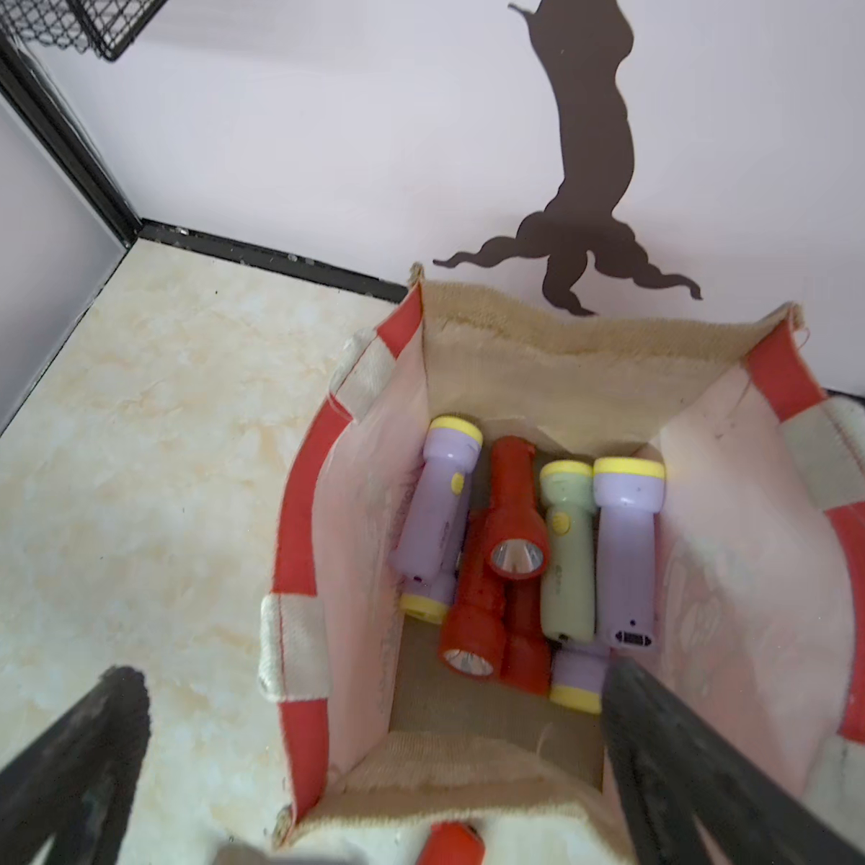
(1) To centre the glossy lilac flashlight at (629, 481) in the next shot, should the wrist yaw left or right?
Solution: right
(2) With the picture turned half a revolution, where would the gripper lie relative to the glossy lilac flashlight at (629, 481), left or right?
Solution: right
